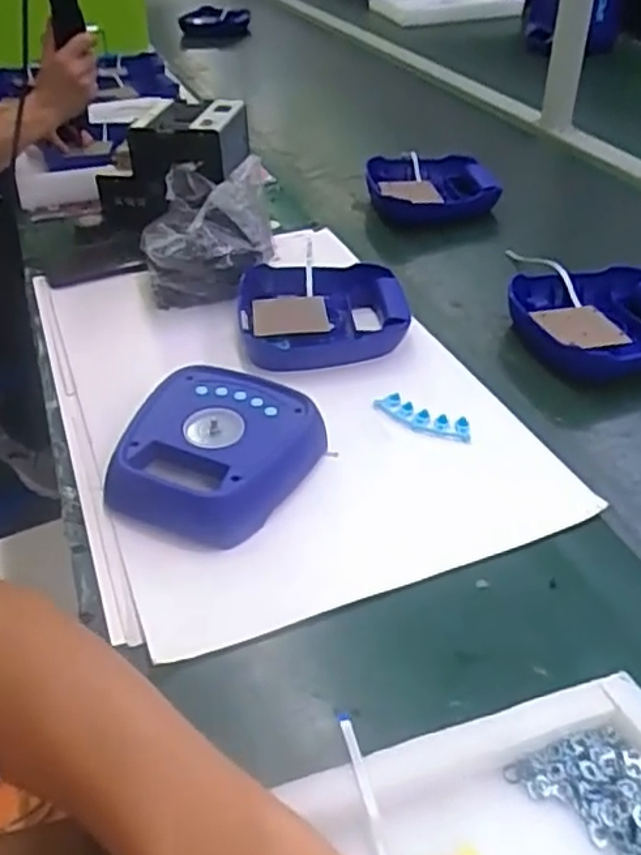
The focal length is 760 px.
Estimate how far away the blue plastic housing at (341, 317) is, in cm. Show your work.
Opposite edges: (237, 318), (410, 316)
Physical size ≈ 19.0 cm
Size in the image = √((410 − 237)² + (318 − 316)²) = 173 px
Depth = focal length × physical size ÷ size in the image = 760 × 19.0 ÷ 173 = 83.5 cm
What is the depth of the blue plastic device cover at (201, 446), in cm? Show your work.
Opposite edges: (129, 422), (296, 488)
Physical size ≈ 15.6 cm
Size in the image = √((296 − 129)² + (488 − 422)²) = 180 px
Depth = focal length × physical size ÷ size in the image = 760 × 15.6 ÷ 180 = 65.9 cm
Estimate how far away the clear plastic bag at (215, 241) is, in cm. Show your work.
Opposite edges: (186, 163), (186, 307)
Physical size ≈ 17.1 cm
Size in the image = 307 − 163 = 144 px
Depth = focal length × physical size ÷ size in the image = 760 × 17.1 ÷ 144 = 90.3 cm
